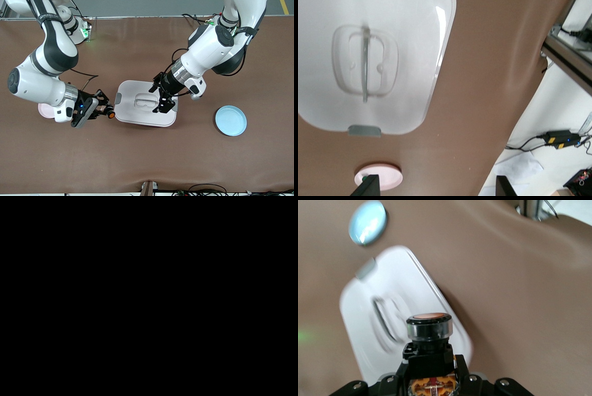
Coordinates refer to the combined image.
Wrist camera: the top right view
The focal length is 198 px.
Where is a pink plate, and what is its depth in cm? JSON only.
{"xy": [385, 174], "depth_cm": 78.4}
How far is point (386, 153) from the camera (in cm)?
71.3
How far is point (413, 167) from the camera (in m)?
0.806
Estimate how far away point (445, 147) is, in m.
0.755
